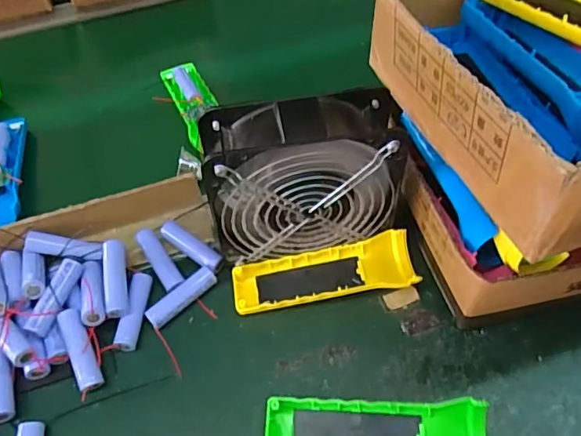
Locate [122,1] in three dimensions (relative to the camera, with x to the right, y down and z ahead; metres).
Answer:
(-0.251, -0.325, 0.754)

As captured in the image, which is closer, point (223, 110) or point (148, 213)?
point (223, 110)

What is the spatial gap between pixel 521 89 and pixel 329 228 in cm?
17.6

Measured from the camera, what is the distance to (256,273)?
441 millimetres

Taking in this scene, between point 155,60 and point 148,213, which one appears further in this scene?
point 155,60

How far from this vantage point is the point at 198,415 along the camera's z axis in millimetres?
386

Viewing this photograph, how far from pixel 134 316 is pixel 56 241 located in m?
0.103

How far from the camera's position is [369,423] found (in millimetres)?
365

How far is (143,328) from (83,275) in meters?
0.072

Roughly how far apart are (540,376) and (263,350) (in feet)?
0.715

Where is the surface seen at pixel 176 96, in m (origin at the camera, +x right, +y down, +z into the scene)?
(-0.135, -0.142, 0.592)

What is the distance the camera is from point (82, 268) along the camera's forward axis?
17.19 inches

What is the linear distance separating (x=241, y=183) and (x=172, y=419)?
18.9cm

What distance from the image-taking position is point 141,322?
0.420 metres

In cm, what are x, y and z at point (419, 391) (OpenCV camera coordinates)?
(9.9, 13.4, 38.9)

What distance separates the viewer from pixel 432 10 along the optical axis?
0.377 meters

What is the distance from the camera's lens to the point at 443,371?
0.397 meters

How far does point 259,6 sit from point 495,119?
0.696m

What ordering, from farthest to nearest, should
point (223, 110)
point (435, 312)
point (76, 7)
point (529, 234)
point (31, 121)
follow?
point (76, 7)
point (31, 121)
point (435, 312)
point (223, 110)
point (529, 234)

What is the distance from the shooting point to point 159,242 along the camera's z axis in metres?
0.459

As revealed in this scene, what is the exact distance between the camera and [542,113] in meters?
0.305

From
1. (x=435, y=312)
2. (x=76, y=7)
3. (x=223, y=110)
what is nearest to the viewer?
(x=223, y=110)

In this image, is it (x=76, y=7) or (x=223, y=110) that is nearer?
(x=223, y=110)
